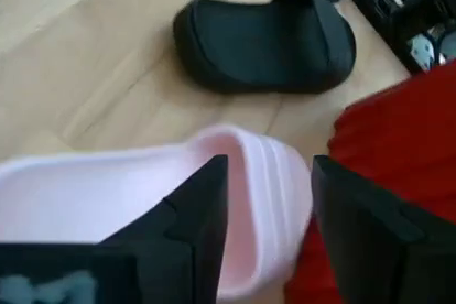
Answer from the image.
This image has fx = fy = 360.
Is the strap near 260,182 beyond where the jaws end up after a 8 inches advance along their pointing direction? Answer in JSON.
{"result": false}
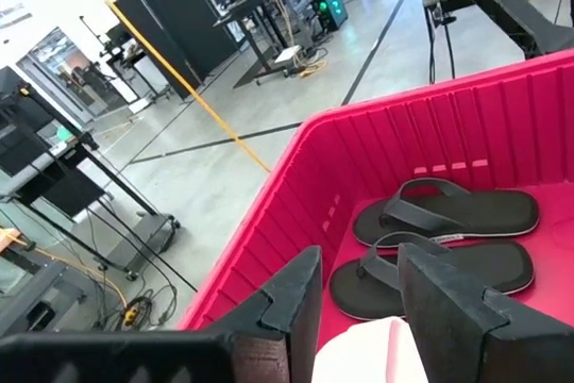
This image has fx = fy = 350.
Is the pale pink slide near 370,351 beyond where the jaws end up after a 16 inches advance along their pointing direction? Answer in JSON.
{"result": false}
